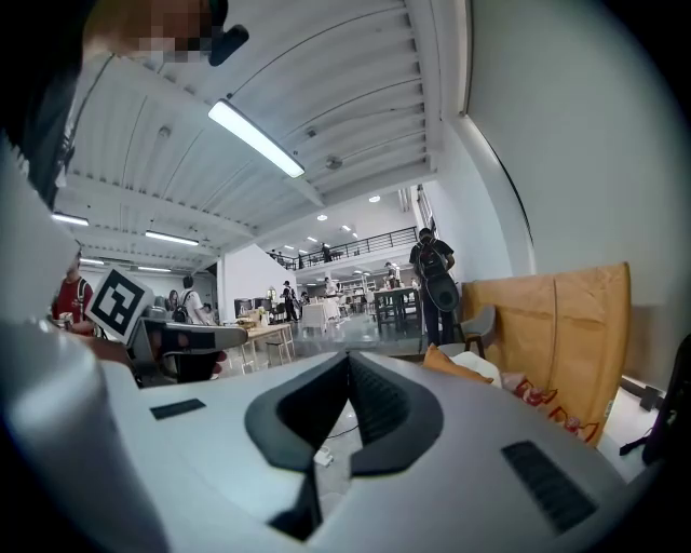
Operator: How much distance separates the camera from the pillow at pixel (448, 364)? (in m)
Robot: ~0.79 m
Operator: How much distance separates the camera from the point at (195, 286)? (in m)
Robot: ~4.13 m
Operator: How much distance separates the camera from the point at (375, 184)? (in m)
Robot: ~2.40 m
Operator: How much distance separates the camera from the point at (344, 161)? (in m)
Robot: ~2.01 m
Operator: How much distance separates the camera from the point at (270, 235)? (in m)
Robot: ~3.41 m
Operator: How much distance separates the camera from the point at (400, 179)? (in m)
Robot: ~2.25 m
